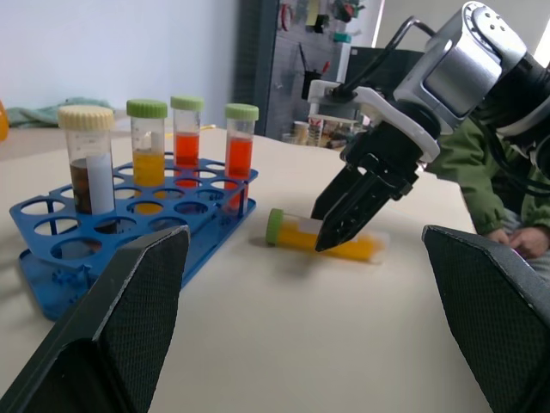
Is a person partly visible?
Yes, someone in a green jacket is partly visible at the right.
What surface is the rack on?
A pale, cream-coloured tabletop
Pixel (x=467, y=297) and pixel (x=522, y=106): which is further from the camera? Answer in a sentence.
I think pixel (x=522, y=106).
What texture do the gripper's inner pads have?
A fine, grid-like texture
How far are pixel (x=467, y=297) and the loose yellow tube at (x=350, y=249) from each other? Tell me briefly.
Close to 23.9 cm.
